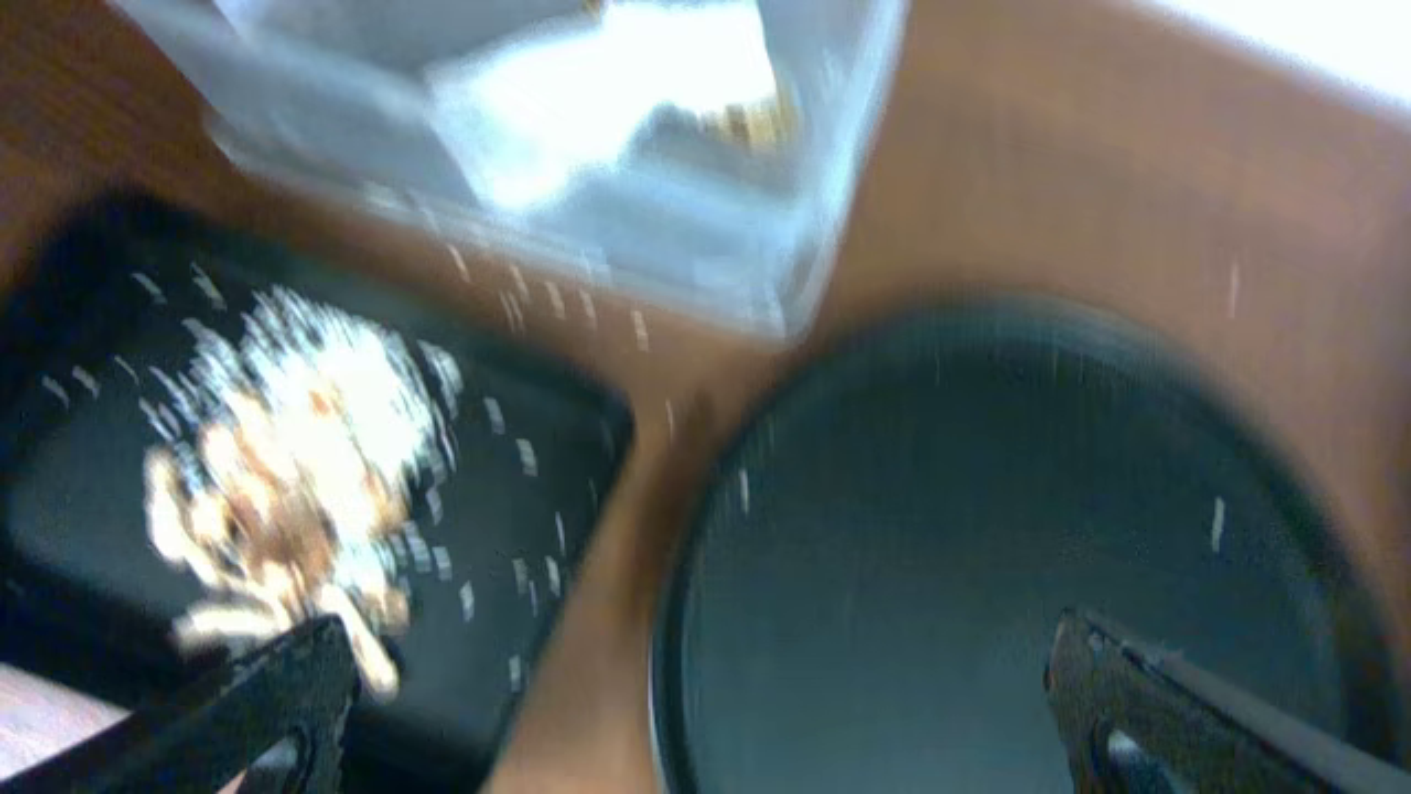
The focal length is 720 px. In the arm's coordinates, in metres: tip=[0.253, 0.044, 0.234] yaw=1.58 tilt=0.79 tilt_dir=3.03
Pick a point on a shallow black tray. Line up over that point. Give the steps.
Shallow black tray: pixel (95, 596)
Where the gripper would land: (635, 645)
Offset right in the picture: about -0.228 m
Offset up in the picture: about 0.016 m
Picture right, in the arm's axes = (cos(yaw), sin(yaw)) = (cos(1.58), sin(1.58)) = (-0.009, 1.000)
Picture up, in the arm's axes = (-sin(yaw), cos(yaw)) = (-1.000, -0.009)
Move = offset right * picture right + offset up * picture up = -0.228 * (-0.009, 1.000) + 0.016 * (-1.000, -0.009) = (-0.014, -0.228) m
Goal = tip + move = (0.253, 0.044) + (-0.014, -0.228) = (0.239, -0.184) m
Length of the move = sqrt((-0.014)^2 + (-0.228)^2) = 0.228 m
Lined up already (within 0.02 m)? 0.228 >= 0.02, so no
